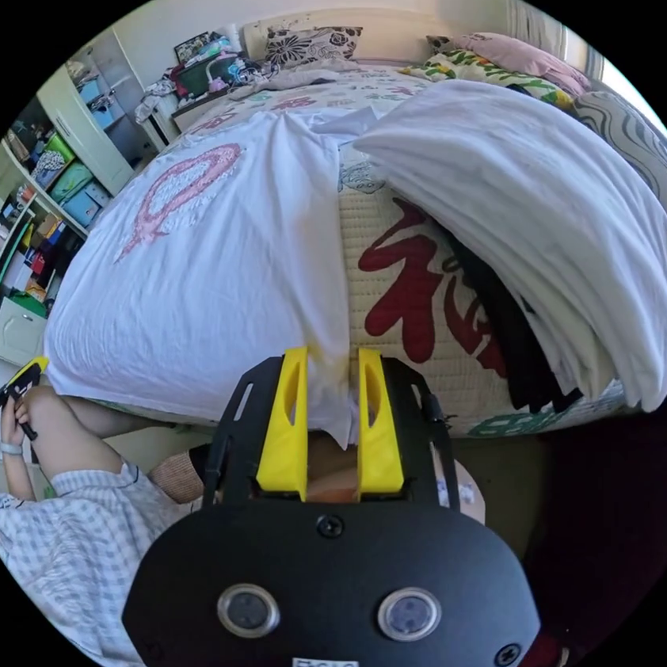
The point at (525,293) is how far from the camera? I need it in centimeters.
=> 11.6 cm
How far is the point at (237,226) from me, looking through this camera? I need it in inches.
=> 8.9 in
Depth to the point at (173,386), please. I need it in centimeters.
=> 19.6 cm
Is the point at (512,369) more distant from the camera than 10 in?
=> no
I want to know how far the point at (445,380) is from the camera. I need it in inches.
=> 6.5 in
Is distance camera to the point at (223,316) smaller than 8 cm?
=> no
